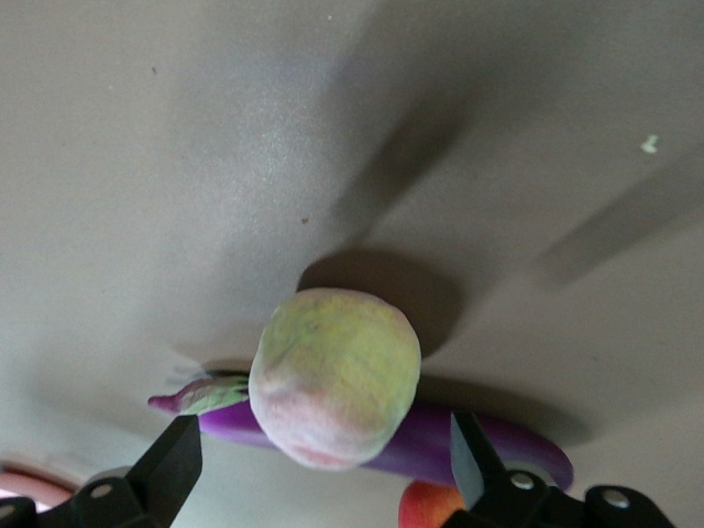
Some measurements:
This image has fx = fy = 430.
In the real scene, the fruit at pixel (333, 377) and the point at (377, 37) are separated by 0.120 metres, point to point.
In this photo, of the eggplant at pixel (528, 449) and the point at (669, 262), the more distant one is the eggplant at pixel (528, 449).
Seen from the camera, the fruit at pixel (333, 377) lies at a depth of 0.166 metres.
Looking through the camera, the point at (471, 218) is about 0.161 metres away.
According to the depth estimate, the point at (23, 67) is 0.164 metres from the camera.
